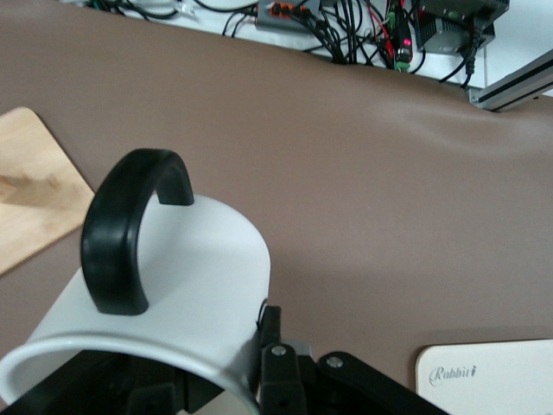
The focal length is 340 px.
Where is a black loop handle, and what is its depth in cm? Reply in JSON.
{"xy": [147, 170], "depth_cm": 10.7}
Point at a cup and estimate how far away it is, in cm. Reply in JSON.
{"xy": [168, 289], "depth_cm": 11.7}
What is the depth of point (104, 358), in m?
0.10
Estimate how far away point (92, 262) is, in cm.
9.2
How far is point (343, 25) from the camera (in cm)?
55.6
